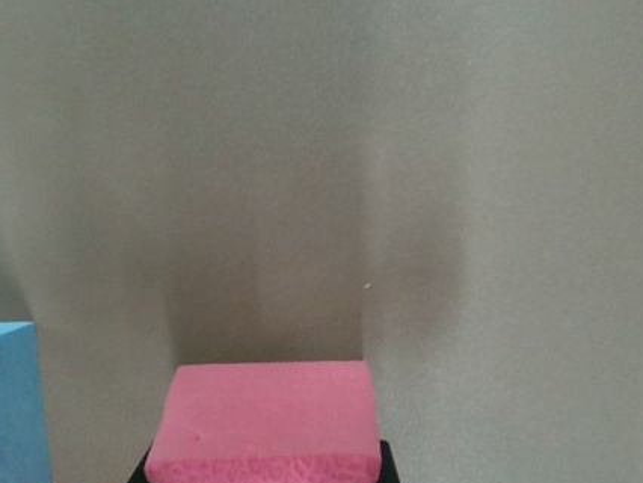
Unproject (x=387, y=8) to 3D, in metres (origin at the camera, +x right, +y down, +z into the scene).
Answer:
(0.020, -0.072, 0.184)

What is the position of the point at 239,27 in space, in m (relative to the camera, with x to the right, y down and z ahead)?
(-0.026, -0.067, 0.186)

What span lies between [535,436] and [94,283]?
155 millimetres

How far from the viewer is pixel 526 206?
0.187 meters

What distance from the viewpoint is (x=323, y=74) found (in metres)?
0.186

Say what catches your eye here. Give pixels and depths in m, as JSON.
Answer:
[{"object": "small matte red foam cube", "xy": [263, 423], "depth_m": 0.138}]

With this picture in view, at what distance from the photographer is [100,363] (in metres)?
0.194

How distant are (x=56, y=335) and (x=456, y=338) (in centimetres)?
13.3

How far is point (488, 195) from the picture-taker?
0.187 m

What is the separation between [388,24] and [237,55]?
0.048 metres

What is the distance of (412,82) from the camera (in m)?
0.186

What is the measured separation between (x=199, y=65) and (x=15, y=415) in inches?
5.01

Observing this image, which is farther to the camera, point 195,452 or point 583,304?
point 583,304

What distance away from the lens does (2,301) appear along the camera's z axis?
19.3 centimetres

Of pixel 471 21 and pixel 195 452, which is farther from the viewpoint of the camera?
pixel 471 21

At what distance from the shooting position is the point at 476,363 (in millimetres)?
190

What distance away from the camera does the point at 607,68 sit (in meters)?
0.184
